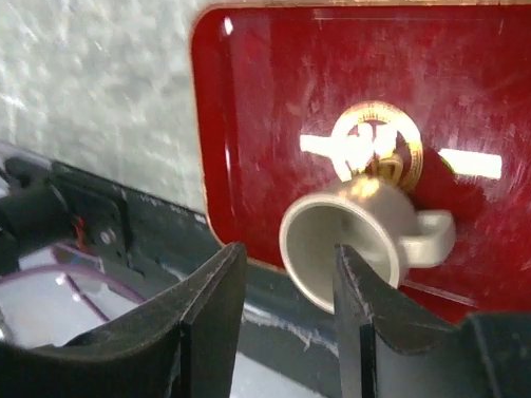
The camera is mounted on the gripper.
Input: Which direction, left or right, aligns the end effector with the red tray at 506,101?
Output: I'm going with right.
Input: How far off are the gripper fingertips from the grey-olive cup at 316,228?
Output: My estimate: 4.4 inches.
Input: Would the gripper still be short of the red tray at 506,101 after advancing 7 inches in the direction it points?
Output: No
